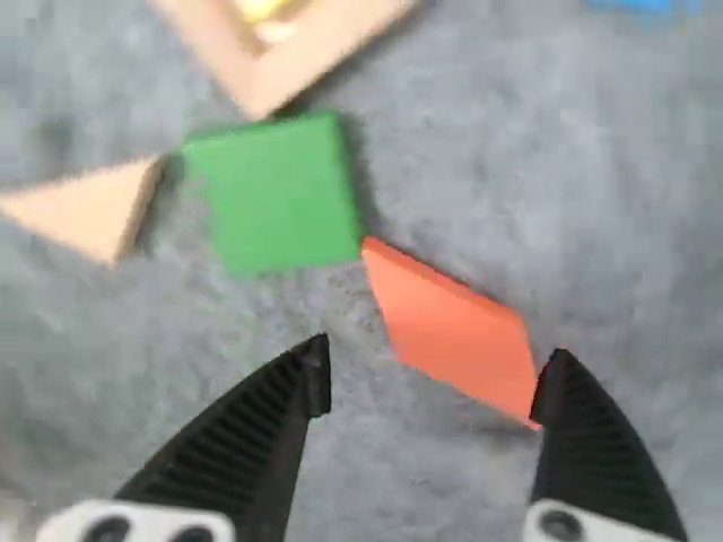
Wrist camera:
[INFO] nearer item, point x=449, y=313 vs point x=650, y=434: point x=449, y=313
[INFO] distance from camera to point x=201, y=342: 16 cm
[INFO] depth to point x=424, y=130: 12 cm
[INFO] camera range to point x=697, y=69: 11 cm
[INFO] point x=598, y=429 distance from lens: 9 cm
